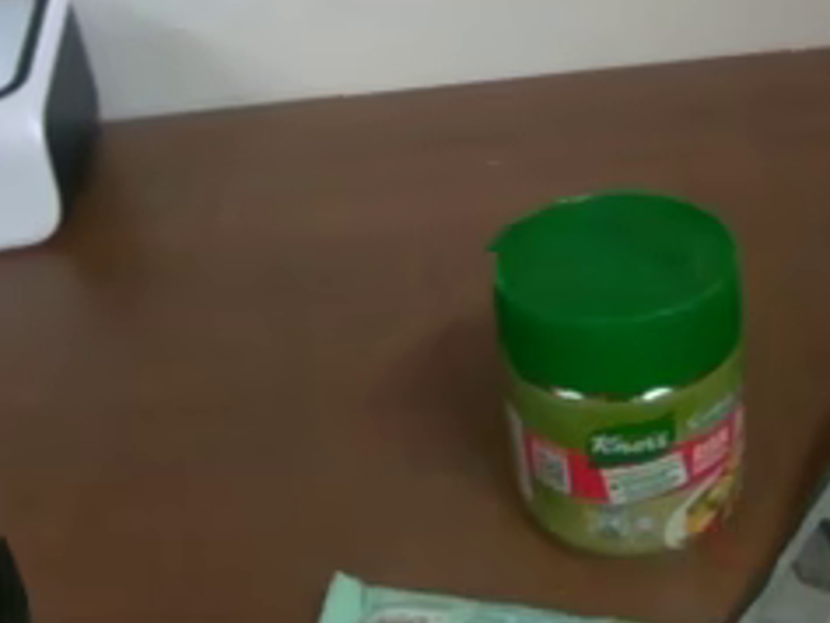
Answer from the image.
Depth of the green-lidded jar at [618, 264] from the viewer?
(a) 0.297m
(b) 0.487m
a
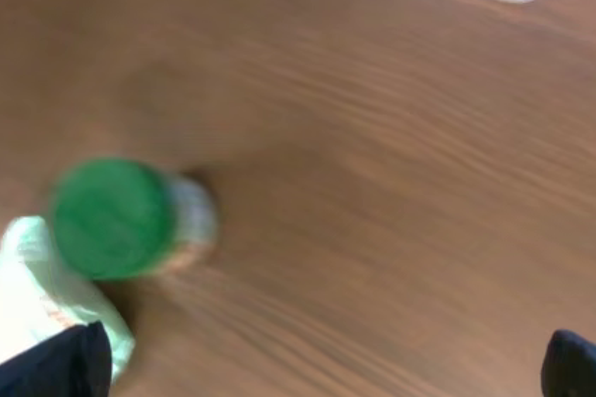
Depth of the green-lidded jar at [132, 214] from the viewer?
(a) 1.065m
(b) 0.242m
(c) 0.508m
b
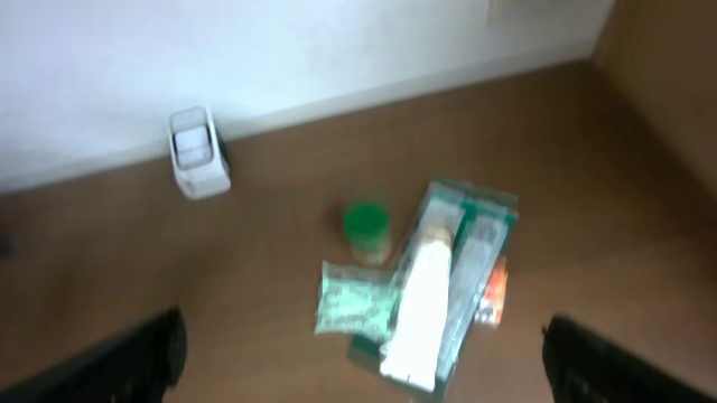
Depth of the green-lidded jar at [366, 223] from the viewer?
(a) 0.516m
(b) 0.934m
a
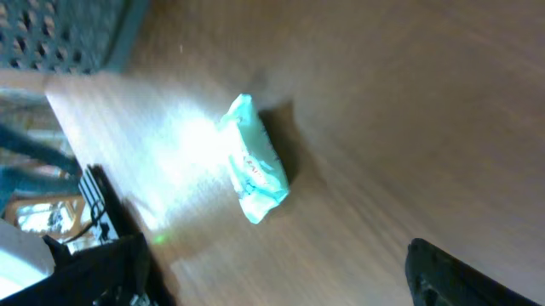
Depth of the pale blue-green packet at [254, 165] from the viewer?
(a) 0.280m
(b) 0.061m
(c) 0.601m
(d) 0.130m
a
